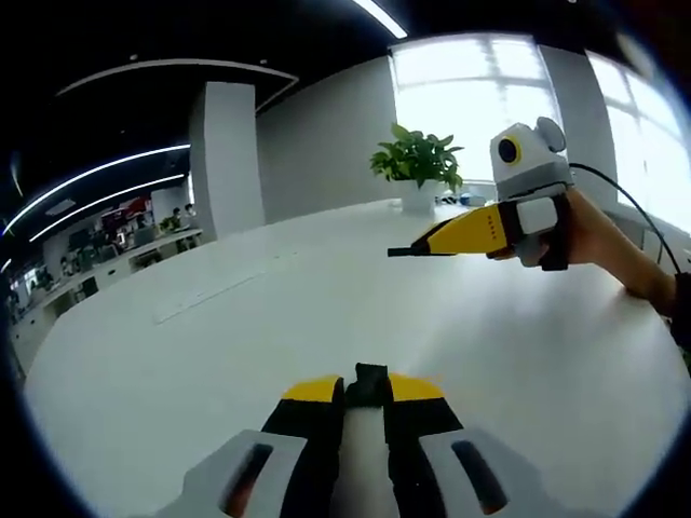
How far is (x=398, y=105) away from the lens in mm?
1873

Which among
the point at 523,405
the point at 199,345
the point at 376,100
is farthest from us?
the point at 376,100

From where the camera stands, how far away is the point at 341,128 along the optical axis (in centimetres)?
233.3

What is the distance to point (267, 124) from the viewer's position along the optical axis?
9.862ft

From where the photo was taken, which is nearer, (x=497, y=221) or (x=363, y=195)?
(x=497, y=221)

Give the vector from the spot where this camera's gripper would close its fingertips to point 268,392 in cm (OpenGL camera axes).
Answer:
(-5.4, -2.7, -0.2)

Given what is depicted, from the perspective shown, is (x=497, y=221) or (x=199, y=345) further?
(x=199, y=345)

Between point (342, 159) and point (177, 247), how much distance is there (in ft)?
11.198

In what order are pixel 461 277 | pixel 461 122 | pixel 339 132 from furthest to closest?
pixel 339 132, pixel 461 122, pixel 461 277

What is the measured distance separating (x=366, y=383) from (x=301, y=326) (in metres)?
0.095

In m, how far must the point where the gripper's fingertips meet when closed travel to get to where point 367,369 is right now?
0.015

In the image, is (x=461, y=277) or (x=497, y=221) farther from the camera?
(x=461, y=277)

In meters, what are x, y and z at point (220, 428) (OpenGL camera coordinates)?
(-0.080, -0.092, -0.094)

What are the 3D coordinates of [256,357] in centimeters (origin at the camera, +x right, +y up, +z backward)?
(-7.8, -6.7, -15.9)

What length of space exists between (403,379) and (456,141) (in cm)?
234.0

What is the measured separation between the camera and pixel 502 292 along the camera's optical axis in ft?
0.694

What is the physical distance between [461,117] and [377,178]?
1.143m

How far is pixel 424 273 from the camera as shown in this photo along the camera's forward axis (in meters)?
0.286

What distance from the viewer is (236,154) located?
218.9 centimetres

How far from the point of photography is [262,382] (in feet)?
0.439

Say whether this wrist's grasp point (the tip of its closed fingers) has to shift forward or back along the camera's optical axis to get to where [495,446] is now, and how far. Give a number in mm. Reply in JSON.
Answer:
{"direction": "back", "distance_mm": 79}

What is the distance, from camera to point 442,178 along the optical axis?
2.612ft

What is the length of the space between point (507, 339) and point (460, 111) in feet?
7.749

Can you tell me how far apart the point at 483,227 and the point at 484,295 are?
10.7 cm

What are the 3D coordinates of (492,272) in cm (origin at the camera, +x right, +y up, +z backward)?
(18.1, 0.1, -26.4)

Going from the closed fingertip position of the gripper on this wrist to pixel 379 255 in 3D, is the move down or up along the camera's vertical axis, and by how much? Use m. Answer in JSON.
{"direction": "up", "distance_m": 0.080}

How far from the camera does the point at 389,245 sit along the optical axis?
427mm
